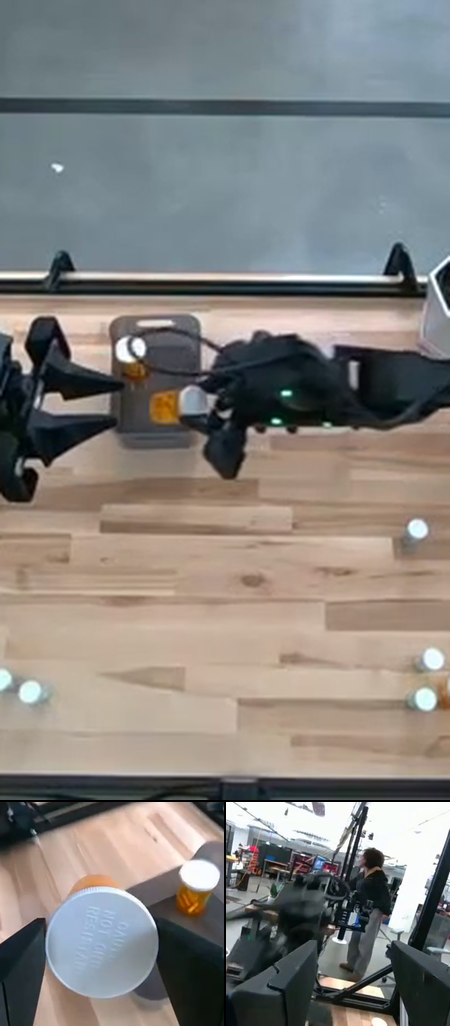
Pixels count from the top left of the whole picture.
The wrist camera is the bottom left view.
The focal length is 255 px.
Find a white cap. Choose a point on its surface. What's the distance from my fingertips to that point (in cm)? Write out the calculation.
Where the fingertips would meet: at (104, 927), depth ≈ 10.9 cm
White cap: at (101, 943), depth ≈ 9.9 cm
Forward = object depth - fingertip depth = 9.9 - 10.9 = -1.0 cm
Right of the fingertips ≈ -0.2 cm
Down from the fingertips ≈ 0.4 cm
Straight-line distance = sqrt(forward^2 + right^2 + down^2) = sqrt((-1.0)^2 + (-0.2)^2 + 0.4^2) = 1.1 cm
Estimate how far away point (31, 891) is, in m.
0.426
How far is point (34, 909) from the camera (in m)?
0.403
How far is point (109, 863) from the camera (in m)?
0.439
